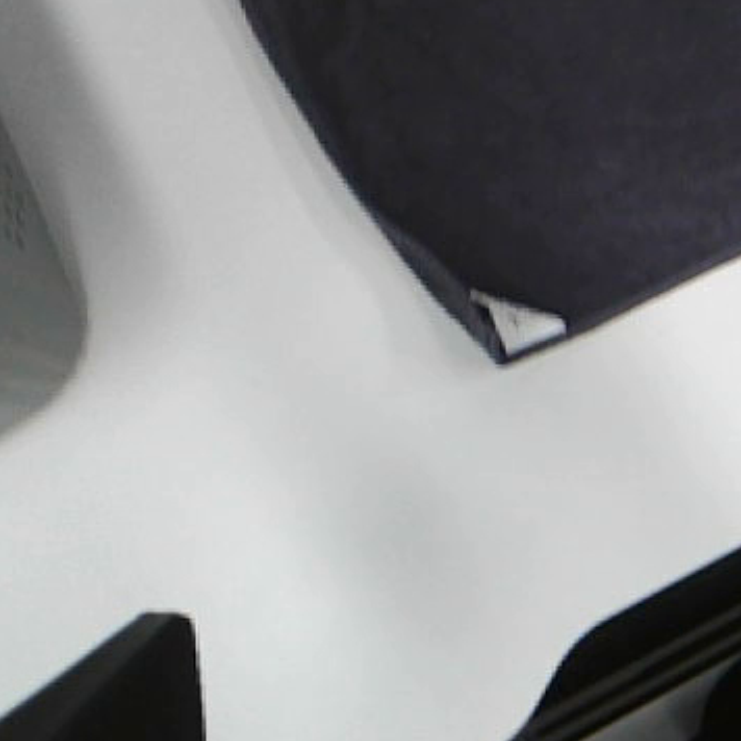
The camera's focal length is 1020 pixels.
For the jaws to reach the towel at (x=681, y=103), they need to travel 7.4 centimetres to the right, 4.2 centimetres up and 32.6 centimetres forward.
